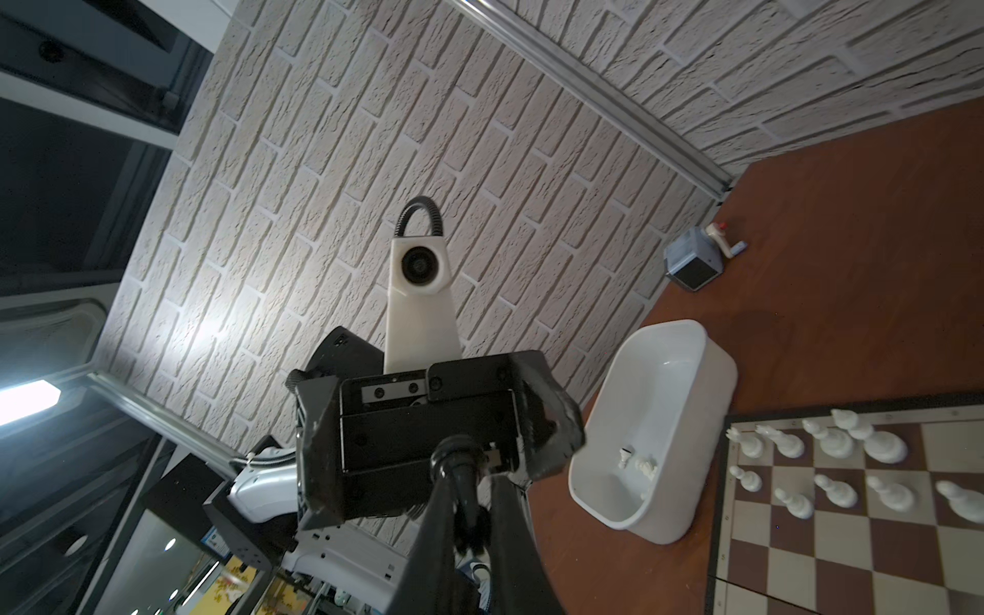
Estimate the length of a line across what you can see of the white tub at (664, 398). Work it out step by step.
Physical span ≈ 16.2 cm
Edges: (595, 404), (715, 446)
Span in the image = √((715 - 595)² + (446 - 404)²) = 127 px
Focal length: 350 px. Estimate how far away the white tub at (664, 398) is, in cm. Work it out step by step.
Depth = focal length × physical span / span in the image = 350 × 16.2 / 127 = 44.6 cm
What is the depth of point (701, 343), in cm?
38.7
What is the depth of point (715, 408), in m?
0.37
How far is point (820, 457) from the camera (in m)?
0.28
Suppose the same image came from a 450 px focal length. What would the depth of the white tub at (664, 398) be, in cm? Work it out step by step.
Depth = focal length × physical span / span in the image = 450 × 16.2 / 127 = 57.4 cm
